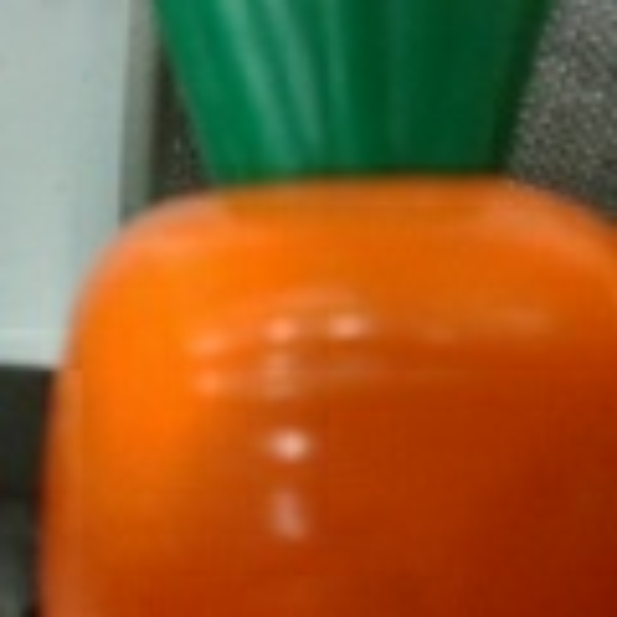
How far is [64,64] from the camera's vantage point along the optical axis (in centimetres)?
23.4

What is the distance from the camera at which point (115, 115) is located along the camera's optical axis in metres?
0.24

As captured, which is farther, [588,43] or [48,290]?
[48,290]

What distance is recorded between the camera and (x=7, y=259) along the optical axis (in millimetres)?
260

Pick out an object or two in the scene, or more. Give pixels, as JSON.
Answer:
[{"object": "carrot", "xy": [321, 398]}]

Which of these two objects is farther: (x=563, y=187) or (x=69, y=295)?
(x=69, y=295)

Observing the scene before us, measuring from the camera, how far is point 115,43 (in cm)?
23.1

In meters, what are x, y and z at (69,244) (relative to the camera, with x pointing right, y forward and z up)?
(-0.087, 0.257, 0.029)

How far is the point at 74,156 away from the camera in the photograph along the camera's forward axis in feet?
0.80

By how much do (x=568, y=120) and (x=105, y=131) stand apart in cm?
15.8

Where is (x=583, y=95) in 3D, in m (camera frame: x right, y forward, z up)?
(0.041, 0.128, 0.039)

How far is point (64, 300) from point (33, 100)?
0.07 metres

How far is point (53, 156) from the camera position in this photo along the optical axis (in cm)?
24.5

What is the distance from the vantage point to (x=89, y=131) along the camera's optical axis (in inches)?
9.51

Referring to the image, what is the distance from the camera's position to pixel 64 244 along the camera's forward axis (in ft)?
0.84

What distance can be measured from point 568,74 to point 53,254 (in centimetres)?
18.6
